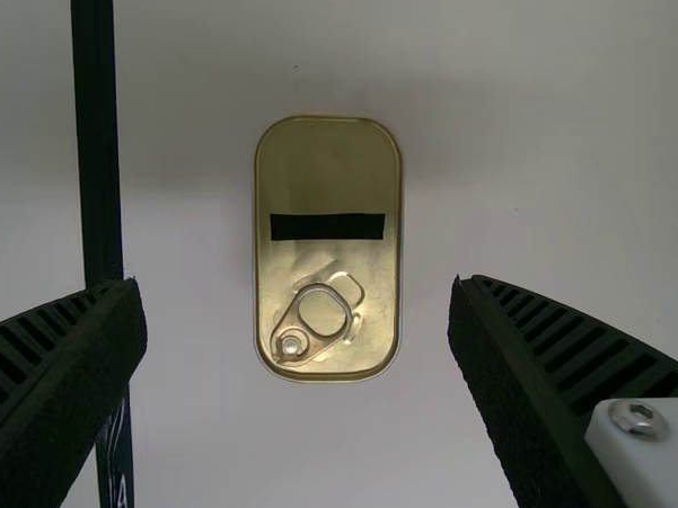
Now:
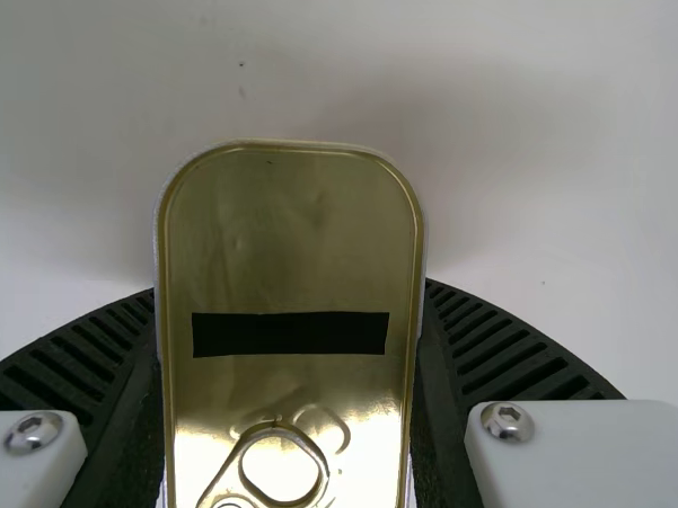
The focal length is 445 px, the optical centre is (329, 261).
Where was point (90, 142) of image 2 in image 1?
[199, 122]
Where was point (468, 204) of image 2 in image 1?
[460, 156]
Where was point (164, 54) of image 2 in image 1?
[248, 62]
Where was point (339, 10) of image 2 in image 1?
[364, 28]
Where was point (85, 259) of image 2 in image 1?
[194, 203]
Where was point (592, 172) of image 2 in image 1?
[547, 131]
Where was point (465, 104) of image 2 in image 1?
[453, 86]
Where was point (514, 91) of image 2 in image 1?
[487, 77]
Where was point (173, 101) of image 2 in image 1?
[255, 93]
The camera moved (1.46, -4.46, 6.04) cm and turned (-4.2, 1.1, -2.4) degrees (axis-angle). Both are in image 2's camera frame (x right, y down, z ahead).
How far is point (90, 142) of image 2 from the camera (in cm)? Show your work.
Match in image 1: (199, 122)
Lens distortion: small
With the camera's turn undone = (199, 122) rotated by (4.2, -1.1, 2.4) degrees = (193, 79)
Parallax in x = 193 − 90 = 103 px
Pixels from centre = 193 − 329 = -136 px
Depth = (focal length × move right − pixels from centre × move ahead) / parallax = (445 × 1.46 − (-136) × 6.04) / 103 = (649.7 − (-821.44)) / 103 = 1471.14 / 103 = 14.3 cm
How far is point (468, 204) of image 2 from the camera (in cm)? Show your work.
Match in image 1: (460, 156)
Lens distortion: small
With the camera's turn undone = (460, 156) rotated by (4.2, -1.1, 2.4) degrees = (458, 127)
Parallax in y = 127 − 204 = -77 px
Pixels from centre = 127 − 261 = -134 px
Depth = (focal length × move down − pixels from centre × move ahead) / parallax = (445 × (-4.46) − (-134) × 6.04) / (-77) = (-1984.7 − (-809.36)) / (-77) = -1175.34 / (-77) = 15.3 cm
